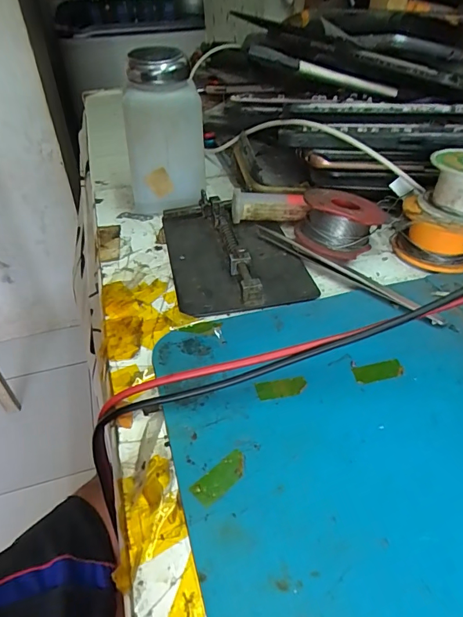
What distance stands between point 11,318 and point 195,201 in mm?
1482

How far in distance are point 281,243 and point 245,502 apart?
0.17 meters

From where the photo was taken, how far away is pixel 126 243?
0.936ft

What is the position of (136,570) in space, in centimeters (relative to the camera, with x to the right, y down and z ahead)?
(-3.0, 8.3, 13.3)

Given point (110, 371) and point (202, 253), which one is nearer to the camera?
point (110, 371)

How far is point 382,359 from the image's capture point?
0.657 feet

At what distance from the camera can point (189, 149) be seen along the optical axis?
0.938 ft

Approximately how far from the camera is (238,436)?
0.17 metres

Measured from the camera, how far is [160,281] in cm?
25.2

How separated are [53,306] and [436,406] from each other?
154.6cm

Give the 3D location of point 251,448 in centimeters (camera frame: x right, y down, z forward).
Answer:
(0.8, 5.5, 16.5)

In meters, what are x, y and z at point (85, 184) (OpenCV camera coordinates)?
(-0.175, -0.149, 0.508)

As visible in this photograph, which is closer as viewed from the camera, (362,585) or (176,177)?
(362,585)

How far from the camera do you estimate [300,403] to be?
7.14 inches

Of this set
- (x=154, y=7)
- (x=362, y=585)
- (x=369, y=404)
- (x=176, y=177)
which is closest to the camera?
(x=362, y=585)

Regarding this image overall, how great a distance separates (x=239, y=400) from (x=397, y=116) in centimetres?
23.8

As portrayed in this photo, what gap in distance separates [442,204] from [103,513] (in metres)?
0.45

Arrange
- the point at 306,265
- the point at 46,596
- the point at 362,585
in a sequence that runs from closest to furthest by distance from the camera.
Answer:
the point at 362,585, the point at 306,265, the point at 46,596

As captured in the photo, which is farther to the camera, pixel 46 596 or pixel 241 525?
pixel 46 596

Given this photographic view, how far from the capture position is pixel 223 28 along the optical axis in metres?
0.79

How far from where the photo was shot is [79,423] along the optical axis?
5.076ft

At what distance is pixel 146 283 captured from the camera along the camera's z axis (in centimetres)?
25.1

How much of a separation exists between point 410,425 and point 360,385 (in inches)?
1.02
